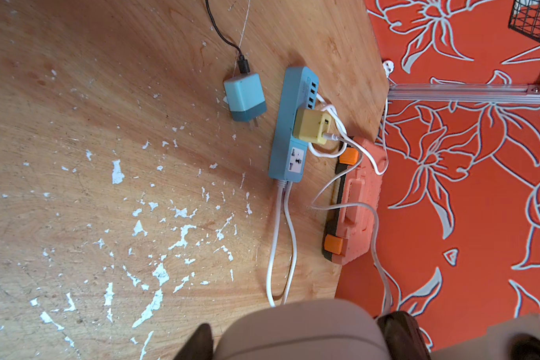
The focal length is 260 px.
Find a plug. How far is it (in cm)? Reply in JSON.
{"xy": [312, 121], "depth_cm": 36.6}
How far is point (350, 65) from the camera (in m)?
0.574
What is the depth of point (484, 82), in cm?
75.8
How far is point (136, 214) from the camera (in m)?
0.248
